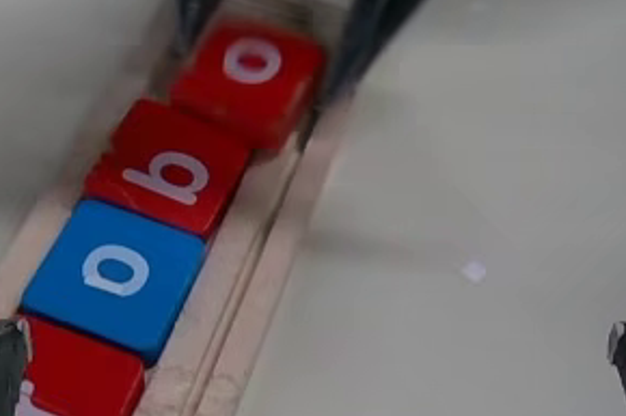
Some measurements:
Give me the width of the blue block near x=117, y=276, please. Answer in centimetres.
3.1 centimetres
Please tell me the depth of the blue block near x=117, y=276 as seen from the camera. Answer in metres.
0.182 metres
